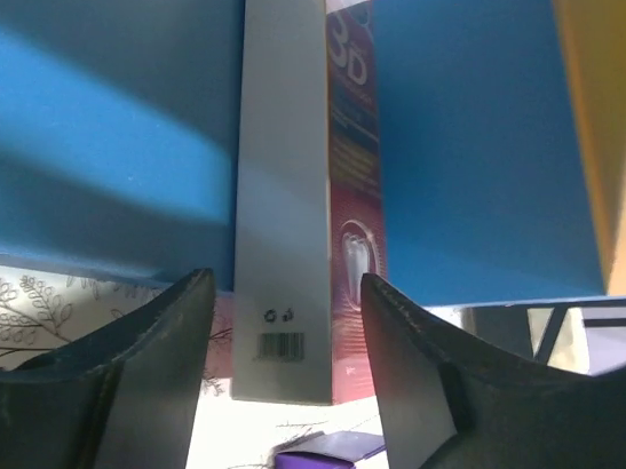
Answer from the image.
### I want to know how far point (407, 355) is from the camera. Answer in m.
Its depth is about 0.092 m.

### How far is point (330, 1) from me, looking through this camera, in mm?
Approximately 181 mm.

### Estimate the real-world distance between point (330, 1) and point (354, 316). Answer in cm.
The distance is about 12.6 cm.

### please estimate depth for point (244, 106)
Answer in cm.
About 18.5 cm.

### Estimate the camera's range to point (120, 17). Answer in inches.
Looks like 5.6 in.

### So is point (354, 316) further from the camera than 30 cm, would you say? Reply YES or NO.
NO

